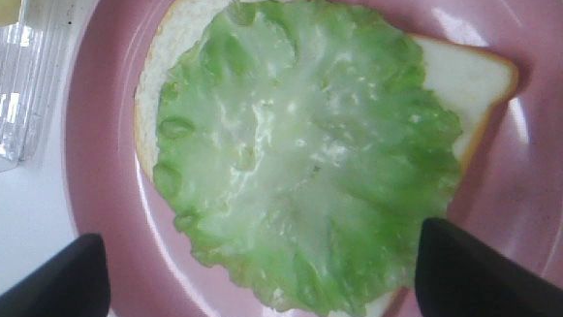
the top bread slice left/right from fingers:
Right by 6.6 cm.
the top bread slice distance from lens:
14.7 cm.
Cam view up-or-down from the tool axis for the top bread slice:
Up.
